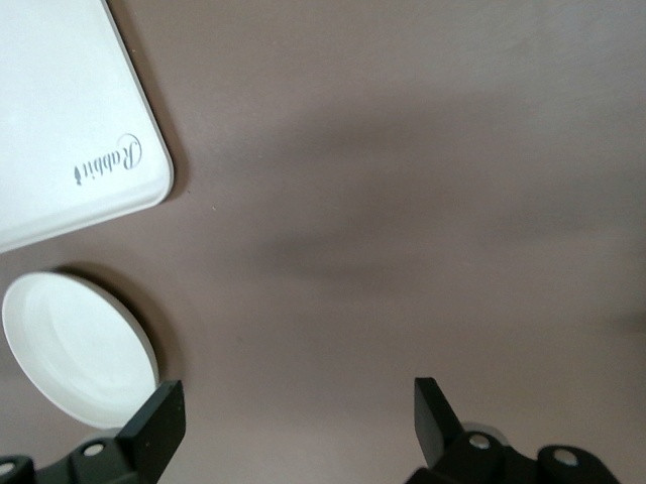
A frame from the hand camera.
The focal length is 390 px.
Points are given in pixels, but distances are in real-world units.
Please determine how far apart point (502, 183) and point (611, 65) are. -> 8.4cm
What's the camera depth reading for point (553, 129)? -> 23.7cm
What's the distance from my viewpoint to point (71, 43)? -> 30.7cm
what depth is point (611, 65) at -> 21.7cm
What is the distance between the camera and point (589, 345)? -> 27.9cm
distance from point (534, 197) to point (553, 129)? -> 4.3cm
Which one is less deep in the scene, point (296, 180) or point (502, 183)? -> point (502, 183)
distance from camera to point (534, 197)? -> 25.4cm
